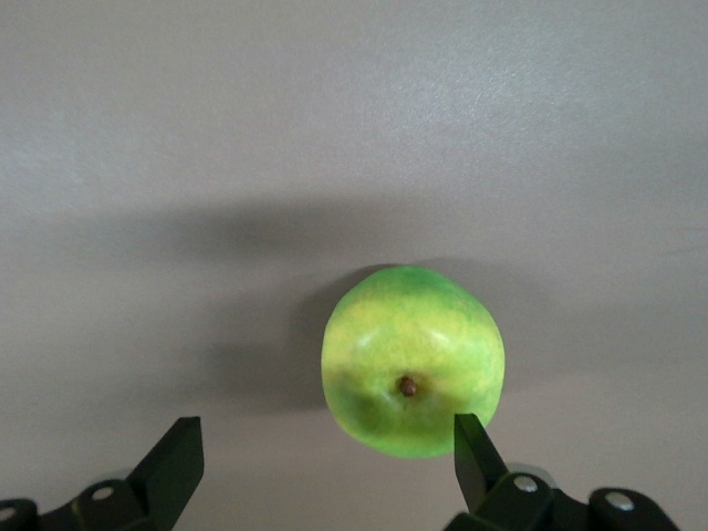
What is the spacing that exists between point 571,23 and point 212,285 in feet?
0.70

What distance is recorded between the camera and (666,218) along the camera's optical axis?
0.21 metres

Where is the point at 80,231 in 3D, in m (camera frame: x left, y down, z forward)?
(0.148, -0.019, 0.227)

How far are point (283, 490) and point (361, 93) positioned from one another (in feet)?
0.75

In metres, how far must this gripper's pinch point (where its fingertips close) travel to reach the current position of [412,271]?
0.07

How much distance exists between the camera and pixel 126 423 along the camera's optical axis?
25.3cm

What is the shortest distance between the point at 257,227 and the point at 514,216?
130mm

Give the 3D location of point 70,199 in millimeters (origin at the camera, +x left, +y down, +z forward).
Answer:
(151, -36, 223)

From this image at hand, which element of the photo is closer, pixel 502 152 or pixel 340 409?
pixel 340 409

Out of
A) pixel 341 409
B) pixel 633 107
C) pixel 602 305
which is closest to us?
pixel 341 409

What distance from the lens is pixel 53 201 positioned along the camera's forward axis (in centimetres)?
22.4

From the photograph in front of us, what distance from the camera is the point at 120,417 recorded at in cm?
25.2

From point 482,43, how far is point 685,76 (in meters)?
0.09

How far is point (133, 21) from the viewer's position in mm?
201

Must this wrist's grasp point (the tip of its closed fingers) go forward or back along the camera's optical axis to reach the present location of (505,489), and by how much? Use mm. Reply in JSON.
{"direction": "back", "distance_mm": 61}

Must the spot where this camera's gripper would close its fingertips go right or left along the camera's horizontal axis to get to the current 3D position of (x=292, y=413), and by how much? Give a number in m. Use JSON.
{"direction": "left", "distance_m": 0.026}

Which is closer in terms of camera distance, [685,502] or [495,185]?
[495,185]

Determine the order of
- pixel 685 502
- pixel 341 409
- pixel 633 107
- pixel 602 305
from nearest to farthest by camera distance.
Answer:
pixel 341 409 → pixel 633 107 → pixel 602 305 → pixel 685 502

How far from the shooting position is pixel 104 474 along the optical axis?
0.26 meters

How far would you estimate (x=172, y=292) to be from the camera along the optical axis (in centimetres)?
23.2

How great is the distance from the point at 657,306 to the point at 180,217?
9.89 inches

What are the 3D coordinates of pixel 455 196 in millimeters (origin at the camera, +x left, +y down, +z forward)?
(-49, -35, 212)

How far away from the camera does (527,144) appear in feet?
0.67

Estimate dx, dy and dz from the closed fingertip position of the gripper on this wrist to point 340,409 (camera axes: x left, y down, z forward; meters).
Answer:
(-0.004, -0.001, 0.012)

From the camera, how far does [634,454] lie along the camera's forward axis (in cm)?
23.9

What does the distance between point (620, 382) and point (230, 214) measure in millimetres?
226
